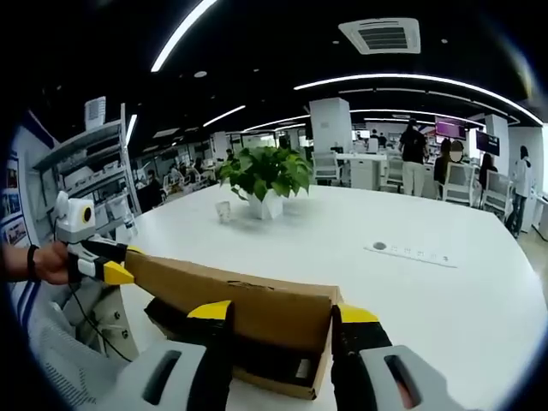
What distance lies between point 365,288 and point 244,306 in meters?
0.31

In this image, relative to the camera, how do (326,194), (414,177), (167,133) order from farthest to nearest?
1. (167,133)
2. (414,177)
3. (326,194)

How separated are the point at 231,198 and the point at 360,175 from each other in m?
2.51

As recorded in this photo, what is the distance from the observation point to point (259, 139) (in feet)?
18.96

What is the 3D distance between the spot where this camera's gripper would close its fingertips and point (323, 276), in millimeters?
286

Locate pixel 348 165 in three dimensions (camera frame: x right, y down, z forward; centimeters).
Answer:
(126.6, -103.7, 317.0)

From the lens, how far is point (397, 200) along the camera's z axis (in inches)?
30.43

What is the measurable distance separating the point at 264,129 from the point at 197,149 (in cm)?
244.3

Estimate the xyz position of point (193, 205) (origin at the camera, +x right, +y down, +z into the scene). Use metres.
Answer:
(-0.609, -0.098, 1.130)

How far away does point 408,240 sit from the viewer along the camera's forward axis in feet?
1.51

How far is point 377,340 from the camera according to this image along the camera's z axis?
0.06m

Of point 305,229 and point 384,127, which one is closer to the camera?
point 305,229

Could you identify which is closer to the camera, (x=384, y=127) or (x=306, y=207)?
(x=306, y=207)

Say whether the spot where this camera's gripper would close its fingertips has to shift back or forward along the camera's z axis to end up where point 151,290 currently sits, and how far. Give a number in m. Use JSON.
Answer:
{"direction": "forward", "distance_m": 0.021}

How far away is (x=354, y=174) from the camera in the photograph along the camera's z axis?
292.3cm

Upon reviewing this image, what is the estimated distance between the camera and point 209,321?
0.08 metres

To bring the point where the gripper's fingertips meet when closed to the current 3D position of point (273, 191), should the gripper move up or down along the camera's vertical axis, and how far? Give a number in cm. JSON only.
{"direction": "up", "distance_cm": 16.9}

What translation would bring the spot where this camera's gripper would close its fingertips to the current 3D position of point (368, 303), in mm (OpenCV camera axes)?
(155, 105, 167)

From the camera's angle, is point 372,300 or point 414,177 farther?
point 414,177

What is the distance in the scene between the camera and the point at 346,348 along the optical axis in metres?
0.06

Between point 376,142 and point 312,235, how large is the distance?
216.21 inches

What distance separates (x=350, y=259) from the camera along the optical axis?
43.1cm

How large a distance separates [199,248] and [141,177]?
19.177 ft

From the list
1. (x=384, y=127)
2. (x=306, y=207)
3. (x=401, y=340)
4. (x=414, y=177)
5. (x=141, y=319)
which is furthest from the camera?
(x=384, y=127)

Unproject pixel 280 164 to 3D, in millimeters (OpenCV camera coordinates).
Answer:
(-7, -202, 639)

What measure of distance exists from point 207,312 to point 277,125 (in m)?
6.39

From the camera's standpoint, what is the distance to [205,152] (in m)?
5.68
